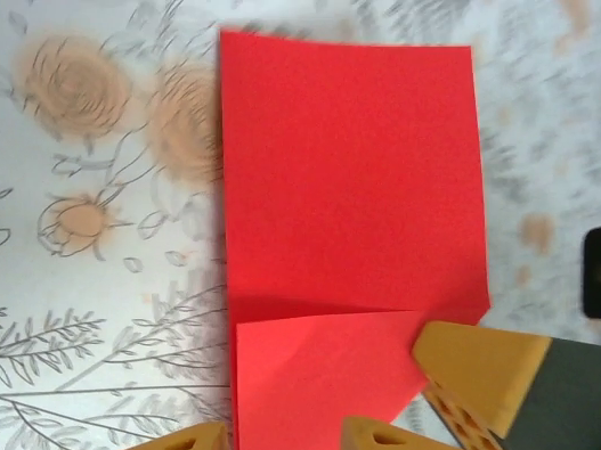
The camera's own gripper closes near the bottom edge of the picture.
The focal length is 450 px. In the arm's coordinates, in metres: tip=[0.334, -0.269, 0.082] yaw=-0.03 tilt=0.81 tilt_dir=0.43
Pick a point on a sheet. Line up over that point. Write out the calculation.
Sheet: pixel (348, 171)
Spot straight below the gripper: (129, 363)
Gap right in the image ≈ 0.075 m
Gap up in the image ≈ 0.062 m
Image right, in the arm's axes = (cos(yaw), sin(yaw)) = (cos(-0.03), sin(-0.03)) = (1.000, -0.030)
Image up, in the arm's axes = (-sin(yaw), cos(yaw)) = (0.030, 1.000)
Move = gap right * image right + gap up * image up = 0.075 * (1.000, -0.030) + 0.062 * (0.030, 1.000) = (0.077, 0.060) m
Goal = tip + move = (0.334, -0.269) + (0.077, 0.060) = (0.411, -0.209) m
Length of the move = sqrt(0.077^2 + 0.060^2) = 0.098 m
Lined up before the move (within 0.02 m)? 0.098 >= 0.02, so no
